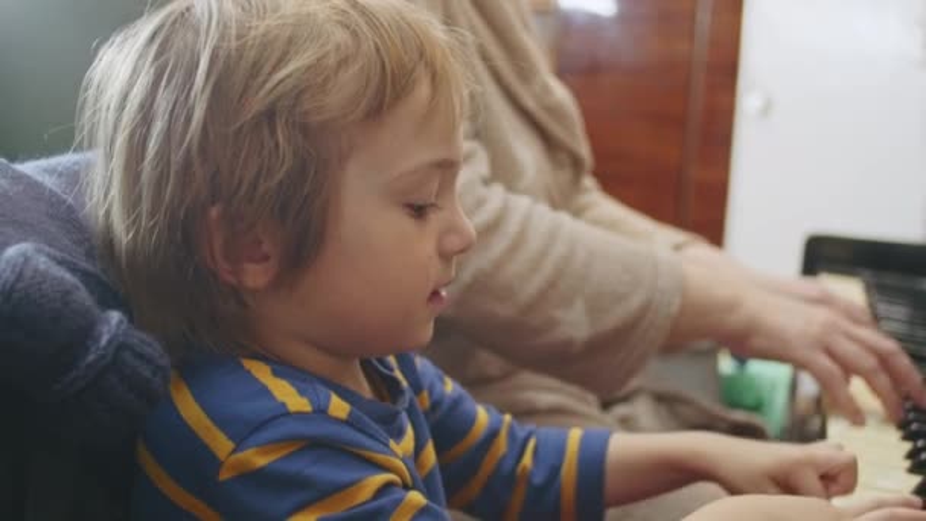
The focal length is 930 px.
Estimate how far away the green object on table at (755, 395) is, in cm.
129.5
